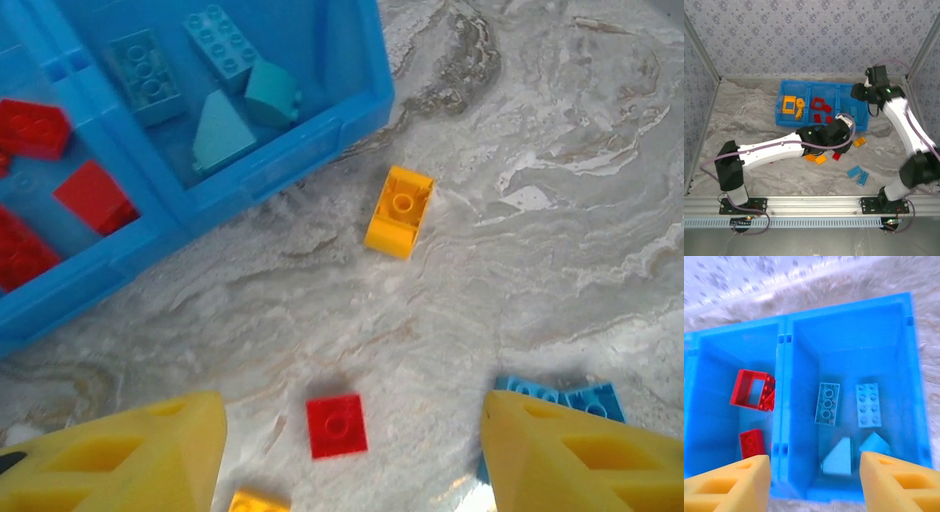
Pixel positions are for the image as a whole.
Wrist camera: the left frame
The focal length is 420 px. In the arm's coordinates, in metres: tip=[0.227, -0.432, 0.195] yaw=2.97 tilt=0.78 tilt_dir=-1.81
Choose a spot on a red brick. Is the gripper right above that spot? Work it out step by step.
Red brick: pixel (337, 425)
Spot straight below the gripper: (334, 406)
Error right in the picture ≈ 0.002 m
Error up in the picture ≈ -0.011 m
Picture right, in the arm's axes = (cos(yaw), sin(yaw)) = (cos(2.97), sin(2.97)) = (-0.985, 0.171)
Picture up, in the arm's axes = (-sin(yaw), cos(yaw)) = (-0.171, -0.985)
Move = error right * picture right + error up * picture up = 0.002 * (-0.985, 0.171) + (-0.011) * (-0.171, -0.985) = (0.000, 0.011) m
New position = tip + move = (0.227, -0.432) + (0.000, 0.011) = (0.227, -0.421) m
Length of the move = sqrt(0.000^2 + 0.011^2) = 0.011 m
Lined up (within 0.02 m)? 0.011 < 0.02, so yes
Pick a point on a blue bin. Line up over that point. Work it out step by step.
Blue bin: pixel (363, 118)
Spot straight below the gripper: (334, 406)
Error right in the picture ≈ 0.016 m
Error up in the picture ≈ 0.169 m
Picture right, in the arm's axes = (cos(yaw), sin(yaw)) = (cos(2.97), sin(2.97)) = (-0.985, 0.171)
Picture up, in the arm's axes = (-sin(yaw), cos(yaw)) = (-0.171, -0.985)
Move = error right * picture right + error up * picture up = 0.016 * (-0.985, 0.171) + 0.169 * (-0.171, -0.985) = (-0.045, -0.164) m
New position = tip + move = (0.227, -0.432) + (-0.045, -0.164) = (0.182, -0.596) m
Length of the move = sqrt((-0.045)^2 + (-0.164)^2) = 0.170 m
Lined up before the move (within 0.02 m)? 0.170 >= 0.02, so no
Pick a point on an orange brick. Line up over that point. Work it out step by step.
Orange brick: pixel (400, 211)
Spot straight below the gripper: (334, 406)
Error right in the picture ≈ 0.042 m
Error up in the picture ≈ 0.121 m
Picture right, in the arm's axes = (cos(yaw), sin(yaw)) = (cos(2.97), sin(2.97)) = (-0.985, 0.171)
Picture up, in the arm's axes = (-sin(yaw), cos(yaw)) = (-0.171, -0.985)
Move = error right * picture right + error up * picture up = 0.042 * (-0.985, 0.171) + 0.121 * (-0.171, -0.985) = (-0.062, -0.112) m
New position = tip + move = (0.227, -0.432) + (-0.062, -0.112) = (0.165, -0.544) m
Length of the move = sqrt((-0.062)^2 + (-0.112)^2) = 0.128 m
Lined up before the move (within 0.02 m)? 0.128 >= 0.02, so no
